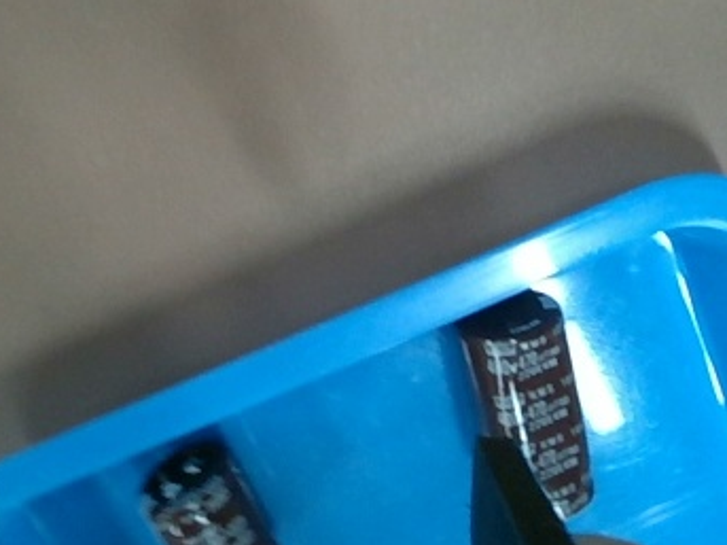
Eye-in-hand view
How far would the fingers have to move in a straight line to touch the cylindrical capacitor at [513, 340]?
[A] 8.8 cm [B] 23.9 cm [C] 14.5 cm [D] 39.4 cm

A

